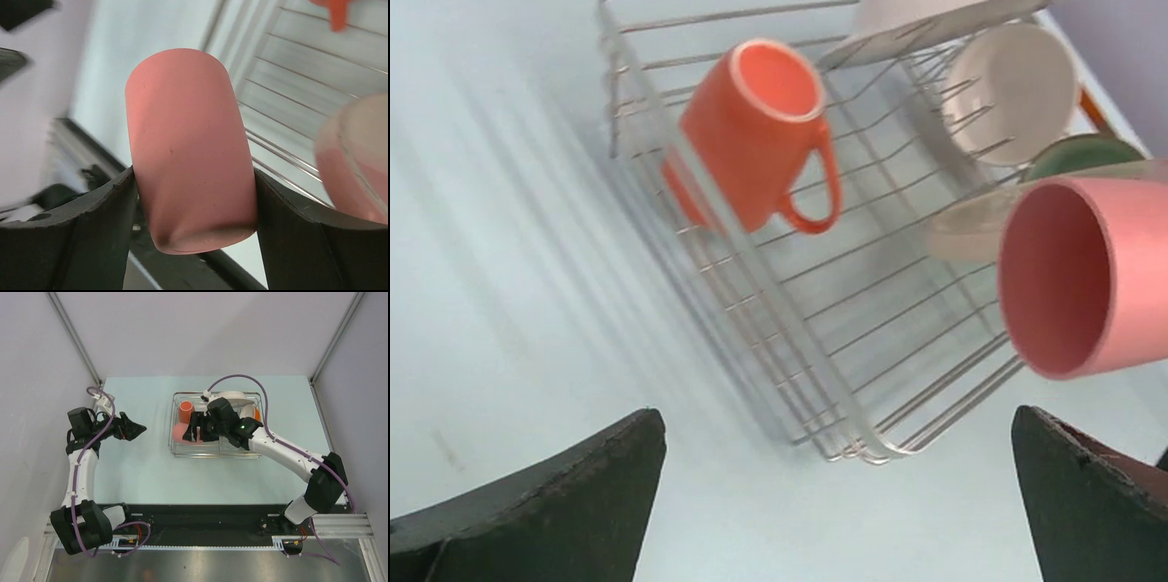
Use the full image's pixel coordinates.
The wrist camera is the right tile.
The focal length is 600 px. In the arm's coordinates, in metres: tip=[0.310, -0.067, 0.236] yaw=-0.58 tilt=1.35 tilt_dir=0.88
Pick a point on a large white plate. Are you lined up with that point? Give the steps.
Large white plate: at (939, 8)
Going straight down, the gripper lands at: (658, 542)
Error right in the picture: about 0.108 m
Error up in the picture: about 0.319 m
Picture right, in the arm's axes = (cos(yaw), sin(yaw)) = (cos(-0.58), sin(-0.58)) = (0.836, -0.548)
Picture up, in the arm's axes = (-sin(yaw), cos(yaw)) = (0.548, 0.836)
Move = error right * picture right + error up * picture up = 0.108 * (0.836, -0.548) + 0.319 * (0.548, 0.836) = (0.265, 0.207) m
Target = tip + move = (0.310, -0.067) + (0.265, 0.207) = (0.575, 0.140) m
Distance to move = sqrt(0.265^2 + 0.207^2) = 0.336 m
Lined up (within 0.02 m)? 0.336 >= 0.02, so no
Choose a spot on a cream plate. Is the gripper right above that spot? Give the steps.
Cream plate: at (962, 227)
Going straight down, the gripper lands at: (658, 542)
Error right in the picture: about 0.160 m
Error up in the picture: about 0.205 m
Picture right, in the arm's axes = (cos(yaw), sin(yaw)) = (cos(-0.58), sin(-0.58)) = (0.836, -0.548)
Picture up, in the arm's axes = (-sin(yaw), cos(yaw)) = (0.548, 0.836)
Move = error right * picture right + error up * picture up = 0.160 * (0.836, -0.548) + 0.205 * (0.548, 0.836) = (0.246, 0.084) m
Target = tip + move = (0.310, -0.067) + (0.246, 0.084) = (0.556, 0.017) m
Distance to move = sqrt(0.246^2 + 0.084^2) = 0.260 m
Lined up (within 0.02 m)? 0.260 >= 0.02, so no
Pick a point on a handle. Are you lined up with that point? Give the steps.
Handle: at (833, 175)
Going straight down, the gripper lands at: (658, 542)
Error right in the picture: about 0.062 m
Error up in the picture: about 0.210 m
Picture right, in the arm's axes = (cos(yaw), sin(yaw)) = (cos(-0.58), sin(-0.58)) = (0.836, -0.548)
Picture up, in the arm's axes = (-sin(yaw), cos(yaw)) = (0.548, 0.836)
Move = error right * picture right + error up * picture up = 0.062 * (0.836, -0.548) + 0.210 * (0.548, 0.836) = (0.167, 0.142) m
Target = tip + move = (0.310, -0.067) + (0.167, 0.142) = (0.477, 0.075) m
Distance to move = sqrt(0.167^2 + 0.142^2) = 0.219 m
Lined up (within 0.02 m)? 0.219 >= 0.02, so no
